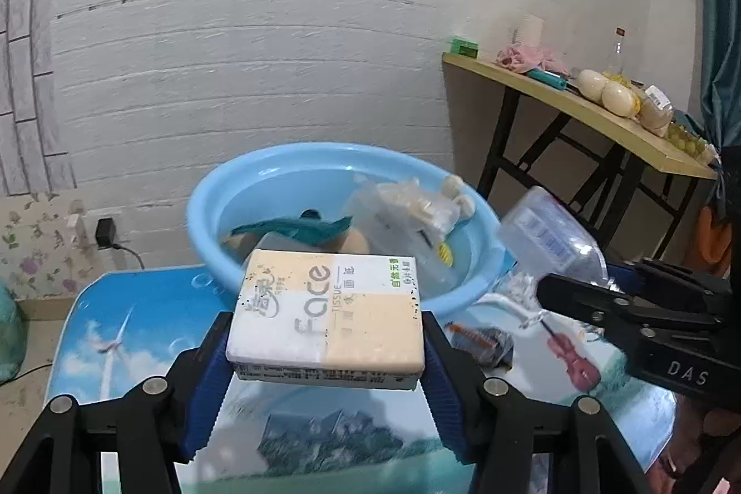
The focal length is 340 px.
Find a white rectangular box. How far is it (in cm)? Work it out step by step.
Location: (315, 319)
Edges: (234, 314), (421, 324)
Span in the image = sqrt((421 - 234)^2 + (324 - 314)^2) = 187 px
Actual span: about 6.0 cm
Distance = focal length * actual span / span in the image = 340 * 6.0 / 187 = 10.9 cm
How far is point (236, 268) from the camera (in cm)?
19.1
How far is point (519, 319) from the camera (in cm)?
29.7
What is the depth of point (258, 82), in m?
0.66
